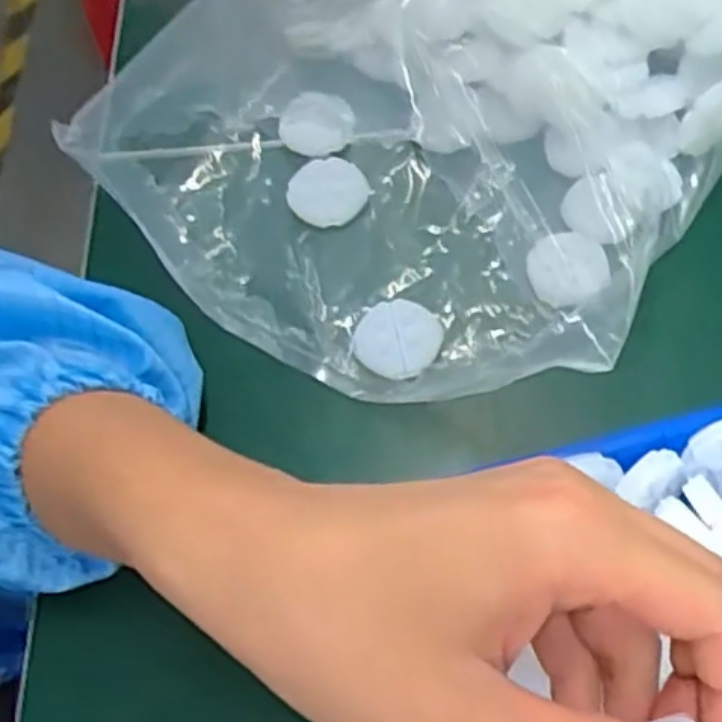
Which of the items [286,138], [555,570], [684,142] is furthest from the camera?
[286,138]

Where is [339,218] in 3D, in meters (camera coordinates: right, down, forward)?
(-0.008, -0.067, 0.408)

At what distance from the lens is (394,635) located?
19.2cm

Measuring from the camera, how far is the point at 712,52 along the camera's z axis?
38.7cm

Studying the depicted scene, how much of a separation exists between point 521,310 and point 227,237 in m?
0.142

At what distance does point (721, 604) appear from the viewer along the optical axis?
189mm

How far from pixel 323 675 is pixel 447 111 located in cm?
30.2

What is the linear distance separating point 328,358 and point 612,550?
7.71 inches

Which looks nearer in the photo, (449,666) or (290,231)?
(449,666)

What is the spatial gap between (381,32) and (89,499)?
0.285m

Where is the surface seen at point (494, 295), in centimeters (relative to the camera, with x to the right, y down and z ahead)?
(6.1, -2.9, 37.4)

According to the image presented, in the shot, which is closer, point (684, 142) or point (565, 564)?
point (565, 564)

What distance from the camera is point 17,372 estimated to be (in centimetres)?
30.2

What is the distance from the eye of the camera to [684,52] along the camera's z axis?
398 millimetres

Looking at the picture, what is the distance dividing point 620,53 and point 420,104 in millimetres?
101

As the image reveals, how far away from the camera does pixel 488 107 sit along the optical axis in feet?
1.370

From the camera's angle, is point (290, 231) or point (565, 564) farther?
point (290, 231)

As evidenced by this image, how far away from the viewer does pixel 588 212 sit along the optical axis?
38.2 cm

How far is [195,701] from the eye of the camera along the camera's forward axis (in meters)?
0.305

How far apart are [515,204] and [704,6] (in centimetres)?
12.8

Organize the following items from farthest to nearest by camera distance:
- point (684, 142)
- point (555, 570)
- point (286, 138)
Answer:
1. point (286, 138)
2. point (684, 142)
3. point (555, 570)

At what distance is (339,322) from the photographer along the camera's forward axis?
0.379 m

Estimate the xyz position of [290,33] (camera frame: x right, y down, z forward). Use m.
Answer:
(-0.032, -0.163, 0.437)
